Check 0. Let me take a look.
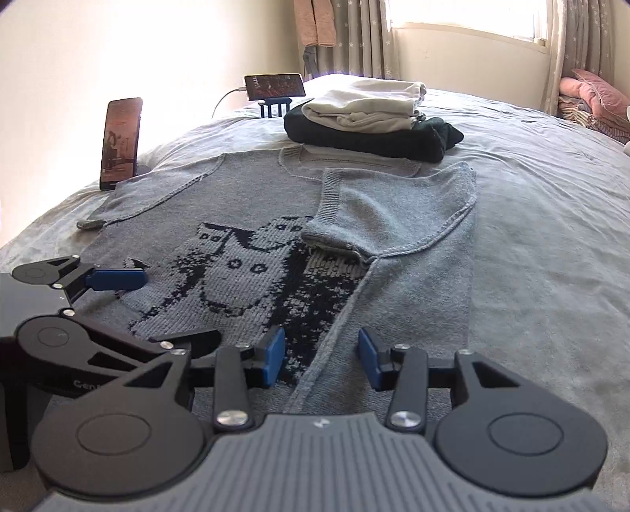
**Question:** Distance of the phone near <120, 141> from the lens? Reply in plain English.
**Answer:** It's roughly 40.2 cm from the lens.

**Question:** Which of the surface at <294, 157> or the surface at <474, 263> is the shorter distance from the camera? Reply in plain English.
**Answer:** The surface at <474, 263>, it seems.

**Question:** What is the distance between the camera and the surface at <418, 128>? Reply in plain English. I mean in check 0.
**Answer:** About 37.2 cm from the camera.

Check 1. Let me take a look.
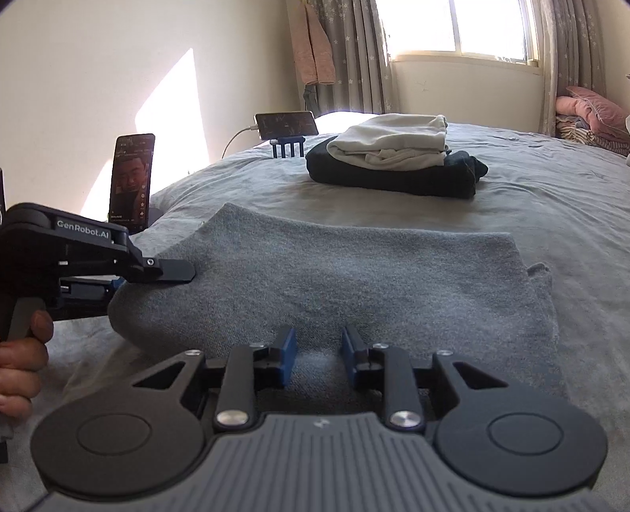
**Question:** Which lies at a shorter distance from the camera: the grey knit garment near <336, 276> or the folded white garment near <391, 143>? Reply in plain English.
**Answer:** The grey knit garment is closer to the camera.

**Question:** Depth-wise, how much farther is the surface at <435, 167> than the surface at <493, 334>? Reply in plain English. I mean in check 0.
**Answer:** Around 21.8 cm, I think.

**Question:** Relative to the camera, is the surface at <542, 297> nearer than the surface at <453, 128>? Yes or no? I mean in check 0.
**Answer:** yes

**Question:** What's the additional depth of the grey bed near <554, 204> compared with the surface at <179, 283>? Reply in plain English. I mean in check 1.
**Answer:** Just about 15.1 cm.

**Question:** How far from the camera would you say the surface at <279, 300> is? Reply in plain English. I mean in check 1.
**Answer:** Estimated at 16.7 cm.

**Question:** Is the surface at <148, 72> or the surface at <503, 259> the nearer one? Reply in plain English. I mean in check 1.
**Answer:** The nearer one is the surface at <503, 259>.

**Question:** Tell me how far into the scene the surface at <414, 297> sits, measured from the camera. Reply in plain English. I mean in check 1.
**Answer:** Roughly 17.0 cm.

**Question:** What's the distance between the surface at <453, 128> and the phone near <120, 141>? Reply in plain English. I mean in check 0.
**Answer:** Estimated: 57.6 cm.

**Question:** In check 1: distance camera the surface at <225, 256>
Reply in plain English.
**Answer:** 21.6 cm or so.

